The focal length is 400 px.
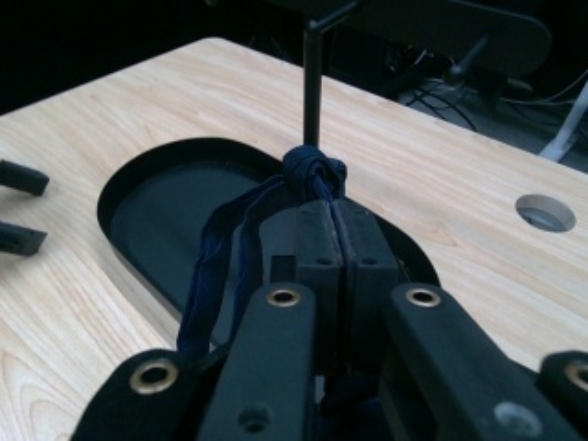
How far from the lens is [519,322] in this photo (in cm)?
27.6

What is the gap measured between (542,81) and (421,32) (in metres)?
1.90

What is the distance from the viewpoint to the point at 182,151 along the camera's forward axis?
39.2cm

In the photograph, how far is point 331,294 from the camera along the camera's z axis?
0.08 m

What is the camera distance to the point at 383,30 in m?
0.20

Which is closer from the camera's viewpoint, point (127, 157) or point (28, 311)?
point (28, 311)

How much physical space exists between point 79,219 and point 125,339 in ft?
0.46

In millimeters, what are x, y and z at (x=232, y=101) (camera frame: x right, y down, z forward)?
(-77, -149, 501)

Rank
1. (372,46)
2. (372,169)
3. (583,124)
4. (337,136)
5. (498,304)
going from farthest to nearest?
(583,124) → (372,46) → (337,136) → (372,169) → (498,304)

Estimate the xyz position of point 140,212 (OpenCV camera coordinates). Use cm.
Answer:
(-13.6, -0.7, 35.6)

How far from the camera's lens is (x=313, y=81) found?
0.26 meters

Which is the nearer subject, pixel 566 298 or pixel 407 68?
pixel 566 298

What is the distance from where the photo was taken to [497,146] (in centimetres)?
42.8

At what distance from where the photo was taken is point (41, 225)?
351 mm

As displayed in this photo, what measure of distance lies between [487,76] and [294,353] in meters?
1.74

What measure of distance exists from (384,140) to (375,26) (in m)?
0.24

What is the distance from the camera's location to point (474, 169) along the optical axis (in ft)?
1.31
